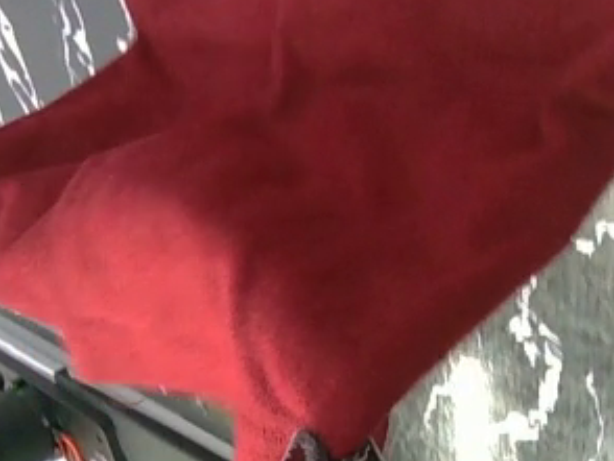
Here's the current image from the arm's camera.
front-most of point [412, 67], point [61, 55]: point [412, 67]
depth to point [370, 428]: 14cm
line length point [293, 111] to point [370, 428]: 15cm
Euclidean point [61, 55]–point [65, 414]: 29cm
